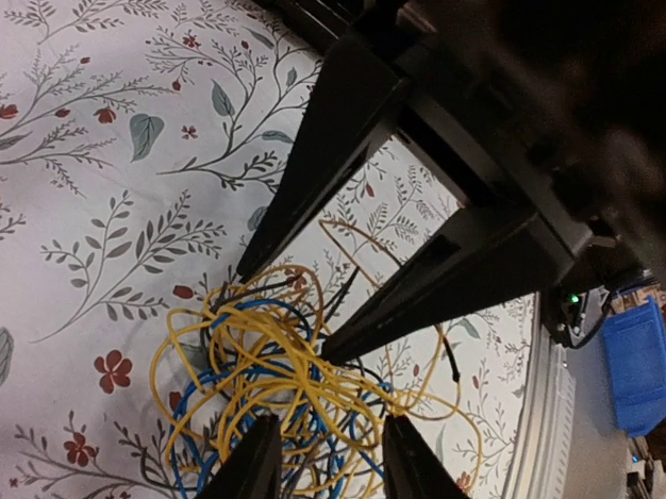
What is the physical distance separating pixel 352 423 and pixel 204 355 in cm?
7.9

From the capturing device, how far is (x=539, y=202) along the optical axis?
0.265ft

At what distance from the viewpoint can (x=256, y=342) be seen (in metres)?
0.160

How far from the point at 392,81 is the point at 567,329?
0.426 metres

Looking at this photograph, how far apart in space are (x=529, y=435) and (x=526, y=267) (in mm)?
285

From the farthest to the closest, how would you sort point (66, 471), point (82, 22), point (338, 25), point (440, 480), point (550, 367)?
point (550, 367), point (338, 25), point (82, 22), point (66, 471), point (440, 480)

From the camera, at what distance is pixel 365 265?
0.230 m

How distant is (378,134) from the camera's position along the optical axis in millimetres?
100

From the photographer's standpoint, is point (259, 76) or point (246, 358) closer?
point (246, 358)

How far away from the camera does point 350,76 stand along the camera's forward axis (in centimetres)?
8.2

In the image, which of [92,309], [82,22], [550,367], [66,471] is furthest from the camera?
[550,367]

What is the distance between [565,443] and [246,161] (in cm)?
42.7

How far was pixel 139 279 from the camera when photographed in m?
0.143

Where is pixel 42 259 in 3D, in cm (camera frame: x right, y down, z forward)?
(-12.1, 0.4, 11.8)

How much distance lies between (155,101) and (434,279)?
0.591ft

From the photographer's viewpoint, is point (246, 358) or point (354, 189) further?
point (354, 189)

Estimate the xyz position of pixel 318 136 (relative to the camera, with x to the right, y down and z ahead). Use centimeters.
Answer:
(-0.4, -2.9, 9.0)

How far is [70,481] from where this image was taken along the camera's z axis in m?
0.092

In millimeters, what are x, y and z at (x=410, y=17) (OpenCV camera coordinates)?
(21, -62, 82)

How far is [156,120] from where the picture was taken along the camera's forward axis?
17.7 centimetres

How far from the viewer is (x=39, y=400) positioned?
9.8 centimetres

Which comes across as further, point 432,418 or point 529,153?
point 432,418

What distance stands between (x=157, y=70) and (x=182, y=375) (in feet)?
0.583
